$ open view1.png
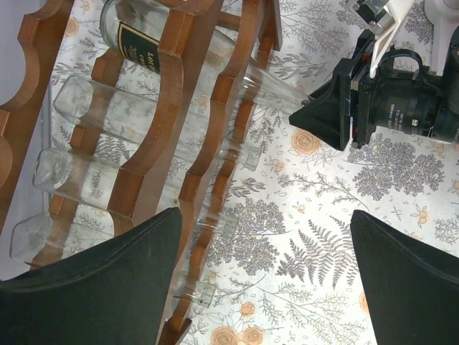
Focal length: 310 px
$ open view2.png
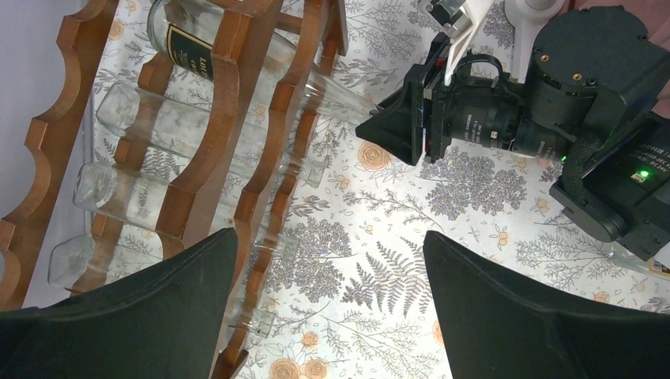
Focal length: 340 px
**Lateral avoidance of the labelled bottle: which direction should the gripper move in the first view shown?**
Right

